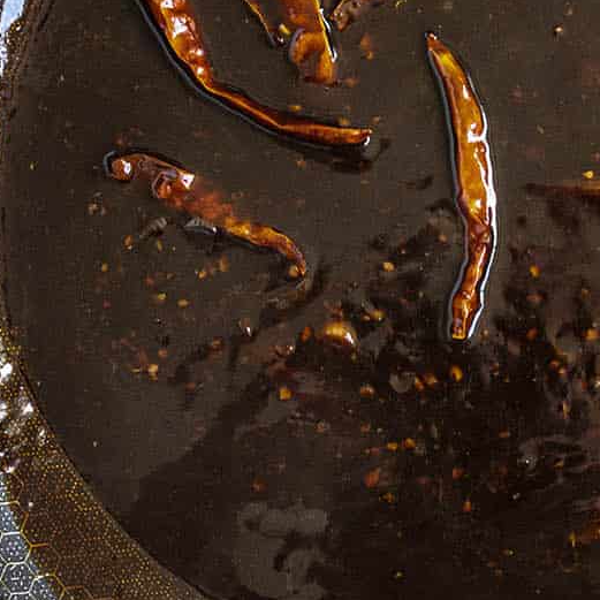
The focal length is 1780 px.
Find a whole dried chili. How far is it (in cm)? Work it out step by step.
Pixel: (468, 187)
Opposite edges: (442, 42), (465, 340)
Apparent size = √((465 − 442)² + (340 − 42)²) = 299 px
Physical size ≈ 6.9 cm
Distance = focal length × physical size ÷ apparent size = 1780 × 6.9 ÷ 299 = 41.1 cm
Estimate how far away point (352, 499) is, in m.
0.417
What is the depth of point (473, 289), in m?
0.411
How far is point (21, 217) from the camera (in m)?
0.417
